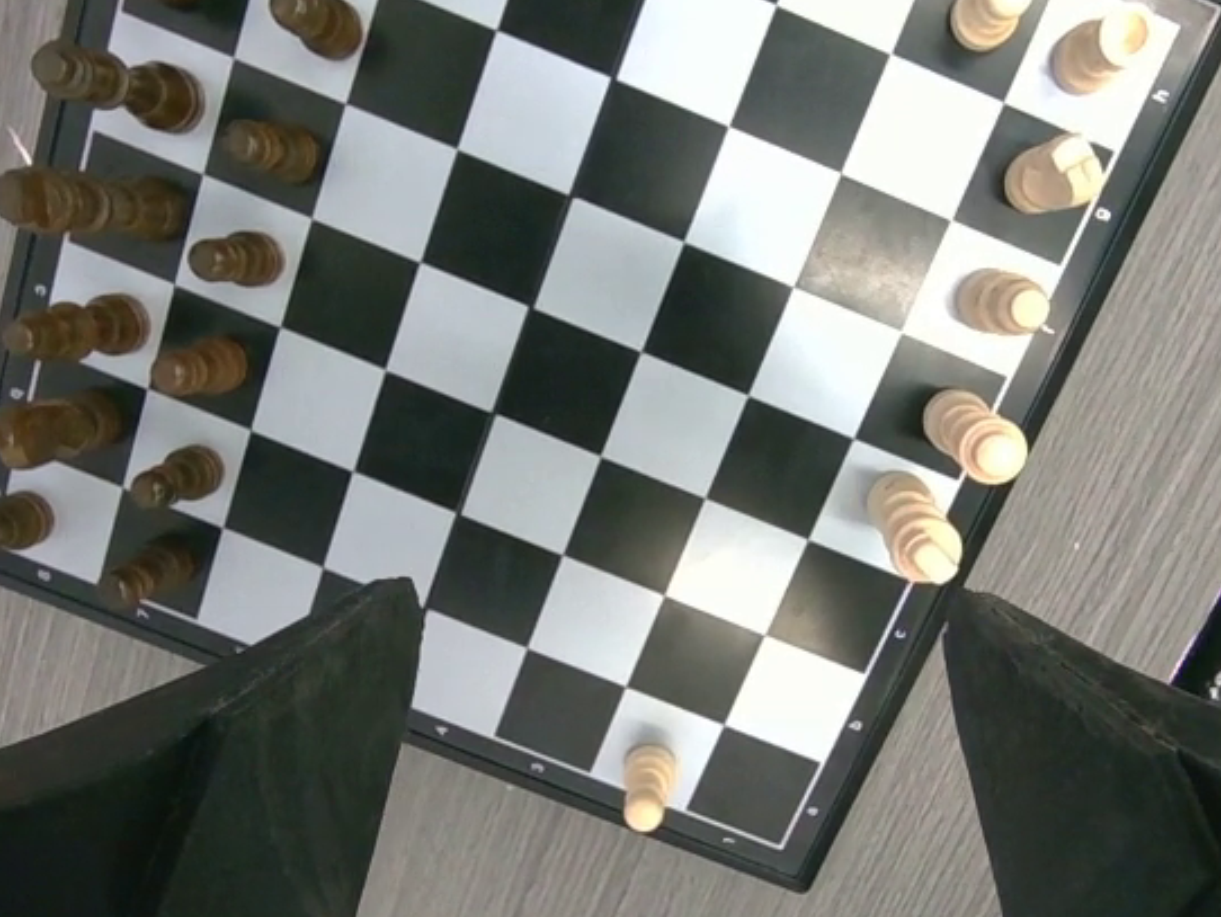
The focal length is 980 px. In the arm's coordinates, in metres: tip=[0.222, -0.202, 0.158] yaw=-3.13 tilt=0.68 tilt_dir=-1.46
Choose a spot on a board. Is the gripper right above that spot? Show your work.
Board: at (643, 165)
Where the gripper would land: (716, 459)
Gap right in the picture ≈ -0.020 m
Gap up in the picture ≈ 0.078 m
Picture right, in the arm's axes = (cos(yaw), sin(yaw)) = (cos(-3.13), sin(-3.13)) = (-1.000, -0.012)
Picture up, in the arm's axes = (-sin(yaw), cos(yaw)) = (0.012, -1.000)
Move = gap right · picture right + gap up · picture up = -0.020 · (-1.000, -0.012) + 0.078 · (0.012, -1.000) = (0.021, -0.078) m
Target = tip + move = (0.222, -0.202) + (0.021, -0.078) = (0.243, -0.280) m
Length of the move = √(0.021² + (-0.078)²) = 0.081 m
Lined up (within 0.02 m)? 0.081 ≥ 0.02, so no
